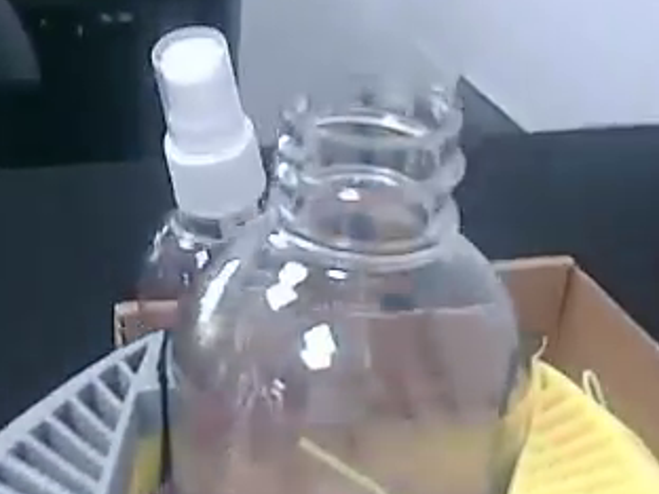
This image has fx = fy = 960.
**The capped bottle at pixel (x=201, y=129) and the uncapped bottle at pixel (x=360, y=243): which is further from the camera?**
capped bottle

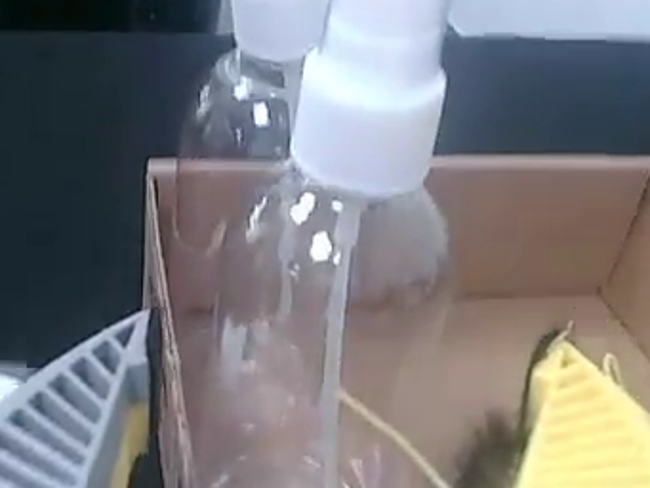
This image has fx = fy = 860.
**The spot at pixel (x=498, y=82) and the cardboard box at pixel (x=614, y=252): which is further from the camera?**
spot at pixel (x=498, y=82)

